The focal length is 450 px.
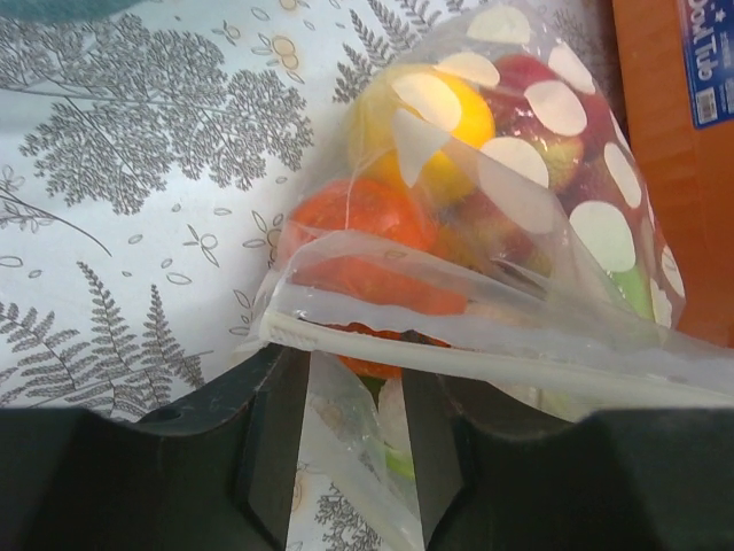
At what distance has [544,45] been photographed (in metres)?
0.203

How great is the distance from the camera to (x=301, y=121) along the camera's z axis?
0.223 m

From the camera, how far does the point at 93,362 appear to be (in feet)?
0.576

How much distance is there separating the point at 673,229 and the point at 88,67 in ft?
1.136

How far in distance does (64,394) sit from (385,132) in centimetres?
15.7

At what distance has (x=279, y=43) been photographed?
0.220 metres

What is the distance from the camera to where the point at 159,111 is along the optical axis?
19.3cm

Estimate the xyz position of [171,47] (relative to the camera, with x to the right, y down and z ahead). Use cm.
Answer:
(-8.2, -10.2, 19.6)

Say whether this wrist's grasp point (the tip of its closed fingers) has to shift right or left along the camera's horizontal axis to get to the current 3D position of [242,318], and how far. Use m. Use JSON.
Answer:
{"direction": "left", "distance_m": 0.051}

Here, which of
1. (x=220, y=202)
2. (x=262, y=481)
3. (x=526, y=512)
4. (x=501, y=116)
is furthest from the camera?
(x=220, y=202)

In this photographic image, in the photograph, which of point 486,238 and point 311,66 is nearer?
point 486,238

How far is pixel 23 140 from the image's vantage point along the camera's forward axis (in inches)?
6.65

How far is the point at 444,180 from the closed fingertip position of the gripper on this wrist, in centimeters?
6.1

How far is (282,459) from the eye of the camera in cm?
10.2

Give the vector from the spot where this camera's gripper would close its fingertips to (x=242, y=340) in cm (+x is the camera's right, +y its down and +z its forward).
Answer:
(-5.1, 0.9, 5.4)

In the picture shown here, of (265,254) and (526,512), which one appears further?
(265,254)

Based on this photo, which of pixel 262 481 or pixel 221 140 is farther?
pixel 221 140

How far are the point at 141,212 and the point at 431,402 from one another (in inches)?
5.95

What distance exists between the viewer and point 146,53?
0.191m

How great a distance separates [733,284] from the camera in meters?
0.272

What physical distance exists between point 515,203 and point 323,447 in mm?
141

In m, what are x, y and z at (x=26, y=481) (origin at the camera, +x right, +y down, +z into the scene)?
(-0.023, 0.014, 0.030)

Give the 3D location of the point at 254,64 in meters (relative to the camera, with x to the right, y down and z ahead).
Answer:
(-0.050, -0.102, 0.213)

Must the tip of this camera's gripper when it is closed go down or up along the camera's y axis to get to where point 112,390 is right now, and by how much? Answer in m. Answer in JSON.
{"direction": "down", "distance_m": 0.026}

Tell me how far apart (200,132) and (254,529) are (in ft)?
0.567

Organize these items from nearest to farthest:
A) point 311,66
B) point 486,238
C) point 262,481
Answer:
point 262,481
point 486,238
point 311,66

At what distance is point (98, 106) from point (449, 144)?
0.142m
